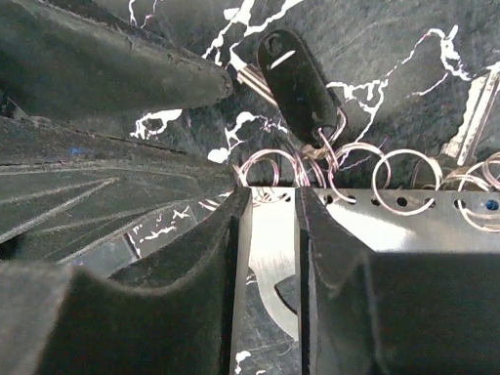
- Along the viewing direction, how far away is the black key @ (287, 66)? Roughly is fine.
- 17 cm.
